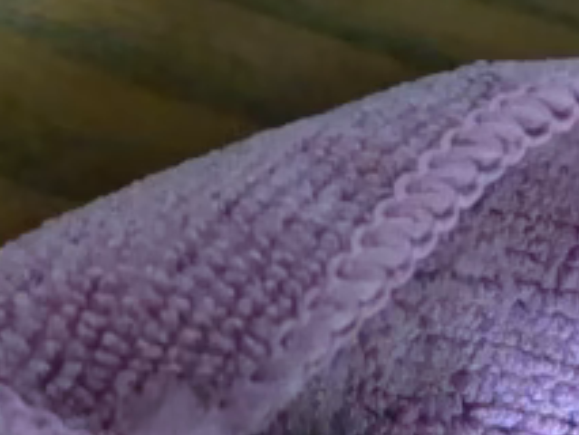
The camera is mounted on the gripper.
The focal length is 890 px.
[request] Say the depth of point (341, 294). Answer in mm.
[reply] 84mm.
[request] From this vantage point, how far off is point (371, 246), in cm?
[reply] 8.5cm from the camera.
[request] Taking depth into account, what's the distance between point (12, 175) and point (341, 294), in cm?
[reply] I get 3.3cm.
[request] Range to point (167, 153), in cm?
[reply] 8.9cm or so.
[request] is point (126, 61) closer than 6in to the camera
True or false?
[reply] true
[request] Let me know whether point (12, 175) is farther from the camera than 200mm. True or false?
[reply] false
